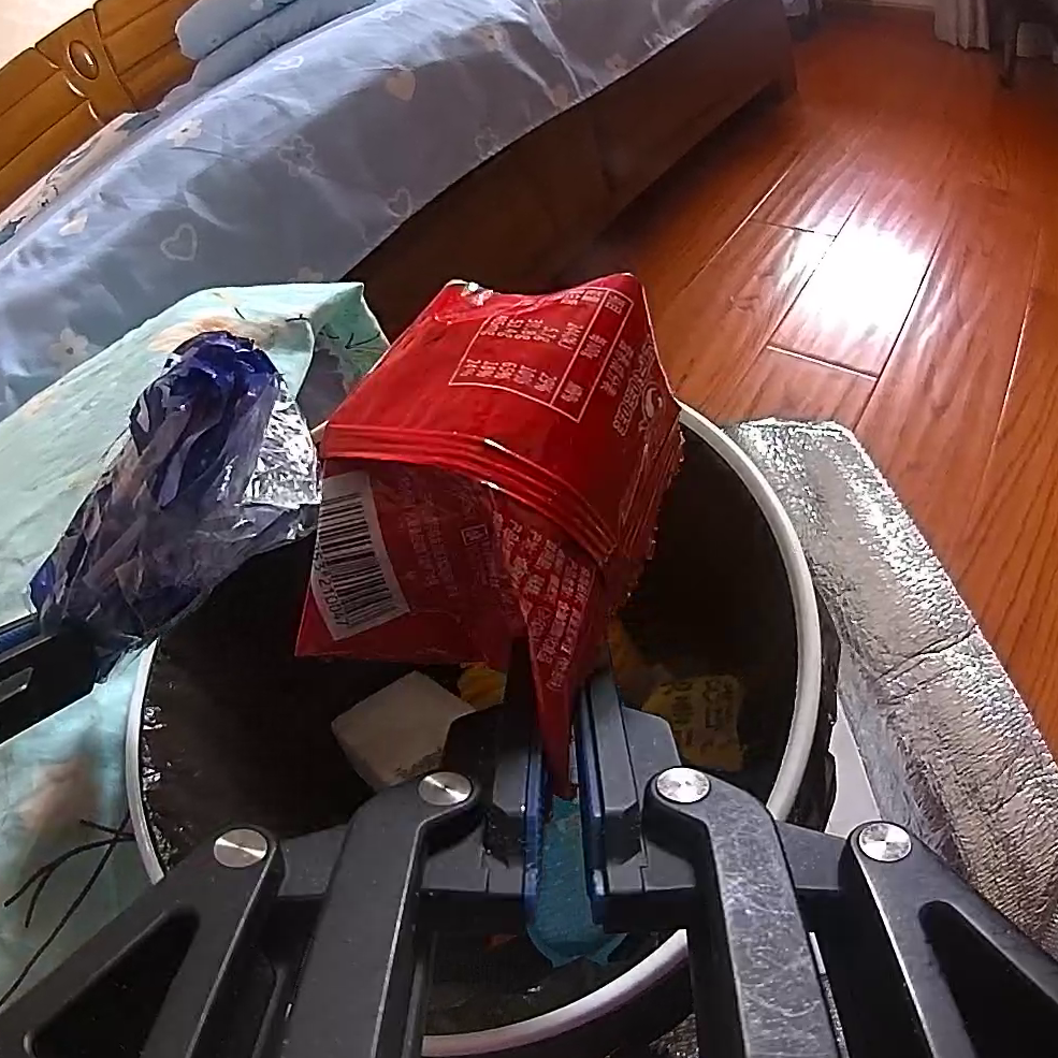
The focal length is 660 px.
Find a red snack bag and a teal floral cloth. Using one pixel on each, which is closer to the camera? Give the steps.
Red snack bag: at (496, 469), depth ≈ 9.0 cm
Teal floral cloth: at (49, 867), depth ≈ 12.6 cm
Depths: 9.0 < 12.6
Closer: red snack bag
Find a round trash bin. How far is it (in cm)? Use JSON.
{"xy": [228, 736], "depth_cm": 19.5}
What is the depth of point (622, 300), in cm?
10.5
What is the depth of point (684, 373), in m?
0.848
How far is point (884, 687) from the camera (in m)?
0.334
